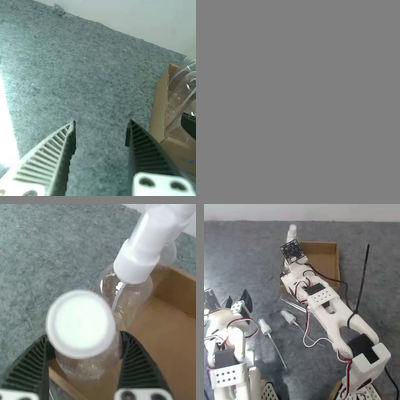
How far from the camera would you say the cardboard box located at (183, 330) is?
about 24.6 cm

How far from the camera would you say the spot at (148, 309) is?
about 25.5 cm

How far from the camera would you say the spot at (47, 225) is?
about 30.8 cm

